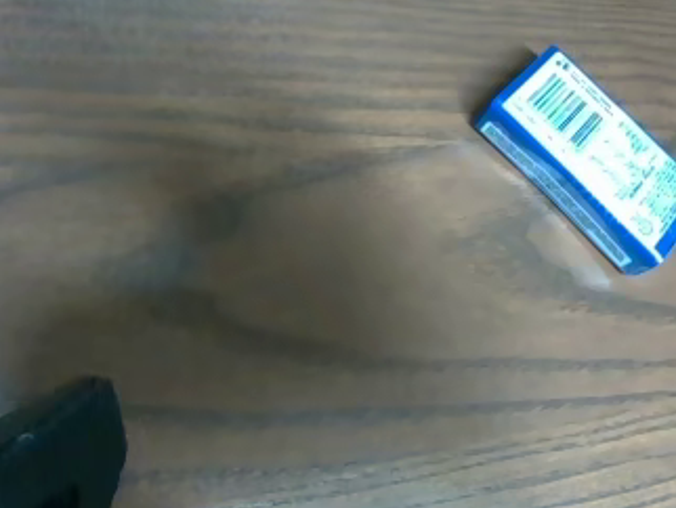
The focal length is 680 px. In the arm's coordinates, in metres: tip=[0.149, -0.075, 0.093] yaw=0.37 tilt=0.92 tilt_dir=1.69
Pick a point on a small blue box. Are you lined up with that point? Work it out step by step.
Small blue box: at (553, 122)
Spot straight below the gripper: (302, 446)
Offset right in the image: about 0.070 m
Offset up in the image: about 0.100 m
Image right, in the arm's axes = (cos(yaw), sin(yaw)) = (cos(0.37), sin(0.37)) = (0.932, 0.362)
Image up, in the arm's axes = (-sin(yaw), cos(yaw)) = (-0.362, 0.932)
Move = offset right * image right + offset up * image up = 0.070 * (0.932, 0.362) + 0.100 * (-0.362, 0.932) = (0.029, 0.119) m
Goal = tip + move = (0.149, -0.075) + (0.029, 0.119) = (0.178, 0.044) m
Length of the move = sqrt(0.029^2 + 0.119^2) = 0.122 m
Lined up (within 0.02 m)? 0.122 >= 0.02, so no
